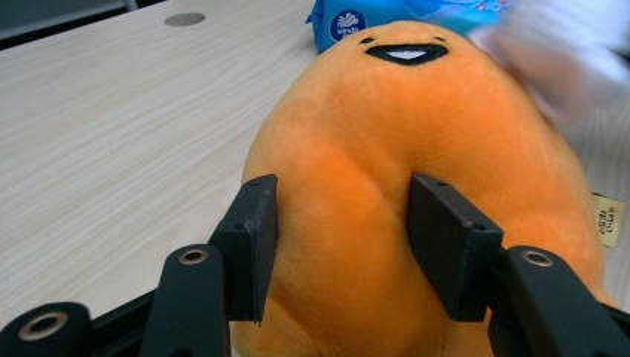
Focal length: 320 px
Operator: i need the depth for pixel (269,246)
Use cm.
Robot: 8.4 centimeters
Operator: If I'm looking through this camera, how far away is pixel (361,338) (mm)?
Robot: 86 millimeters
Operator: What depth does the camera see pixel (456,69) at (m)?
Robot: 0.093 meters
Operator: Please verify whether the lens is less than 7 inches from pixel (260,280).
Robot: Yes
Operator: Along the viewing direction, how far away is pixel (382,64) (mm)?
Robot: 96 millimeters
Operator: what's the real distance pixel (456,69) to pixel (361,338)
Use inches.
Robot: 3.2 inches
